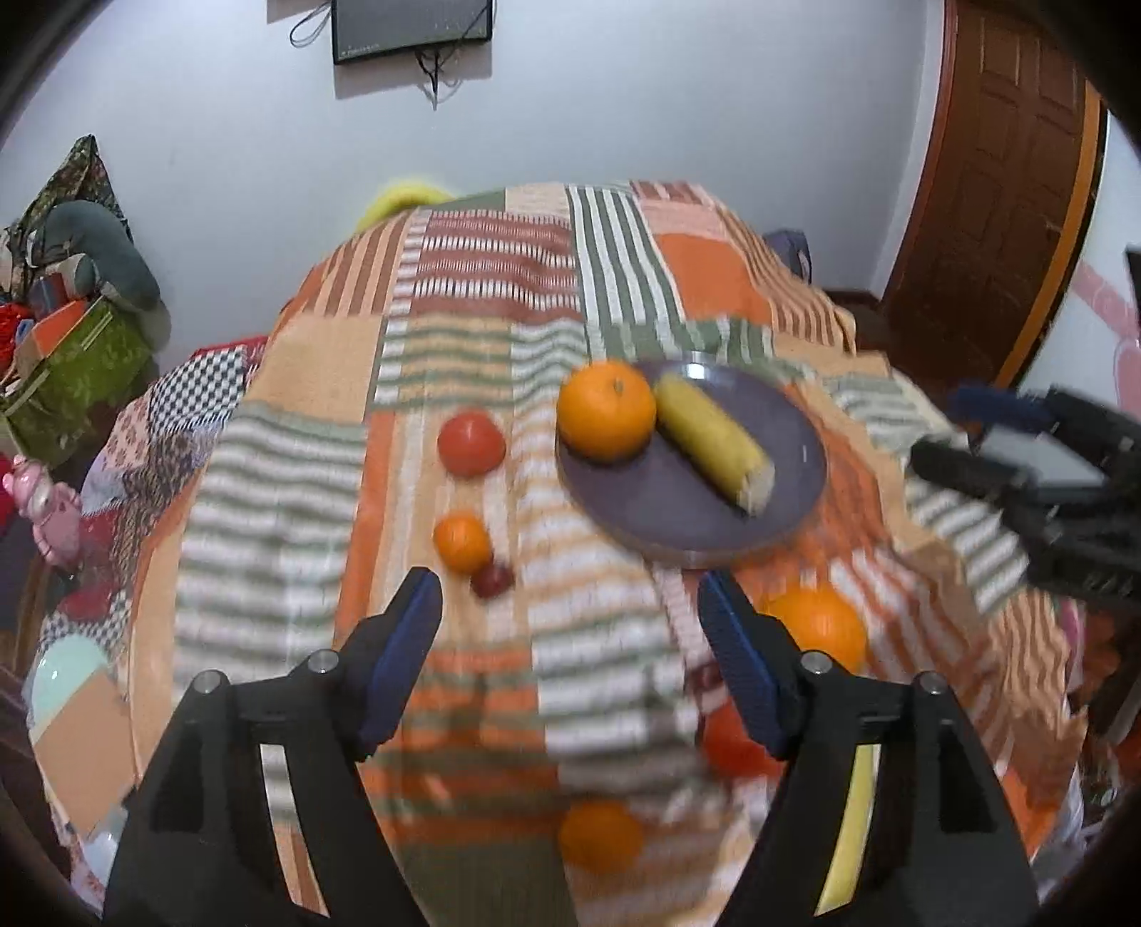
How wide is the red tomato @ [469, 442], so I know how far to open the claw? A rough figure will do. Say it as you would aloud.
Five centimetres.
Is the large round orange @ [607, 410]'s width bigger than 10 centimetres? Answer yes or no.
No.
